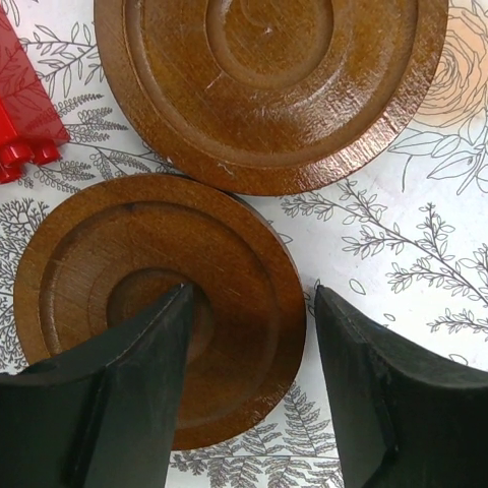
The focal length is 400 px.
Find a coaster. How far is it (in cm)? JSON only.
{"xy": [130, 238], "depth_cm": 14.1}
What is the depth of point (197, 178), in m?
0.135
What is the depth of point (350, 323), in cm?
10.4
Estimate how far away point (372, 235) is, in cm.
14.7
